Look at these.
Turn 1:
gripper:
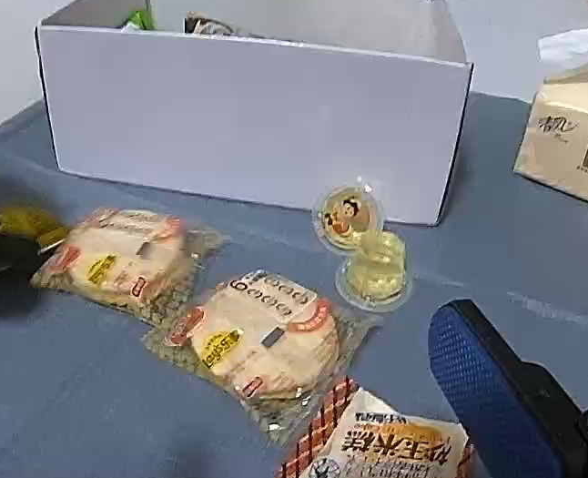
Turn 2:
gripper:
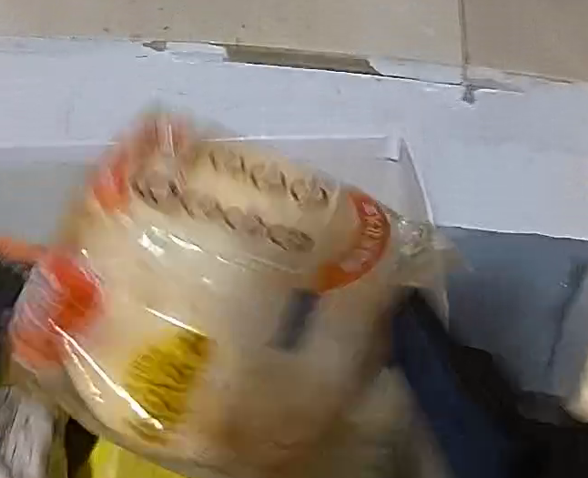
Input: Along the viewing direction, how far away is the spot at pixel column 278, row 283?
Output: about 0.101 meters
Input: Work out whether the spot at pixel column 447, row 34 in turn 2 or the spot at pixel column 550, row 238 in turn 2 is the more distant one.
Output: the spot at pixel column 550, row 238 in turn 2
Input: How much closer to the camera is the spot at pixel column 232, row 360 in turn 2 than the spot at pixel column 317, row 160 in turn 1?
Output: 0.265 meters
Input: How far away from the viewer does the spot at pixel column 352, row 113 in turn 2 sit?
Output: about 0.325 meters
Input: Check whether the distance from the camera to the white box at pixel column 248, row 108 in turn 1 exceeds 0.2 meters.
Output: yes
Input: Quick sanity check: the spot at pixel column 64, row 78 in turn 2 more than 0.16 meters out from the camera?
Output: yes
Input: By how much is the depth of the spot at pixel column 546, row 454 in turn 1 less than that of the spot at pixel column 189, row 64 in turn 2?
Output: 0.248 meters
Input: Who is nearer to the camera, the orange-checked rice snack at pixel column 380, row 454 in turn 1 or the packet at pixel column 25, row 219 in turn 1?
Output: the orange-checked rice snack
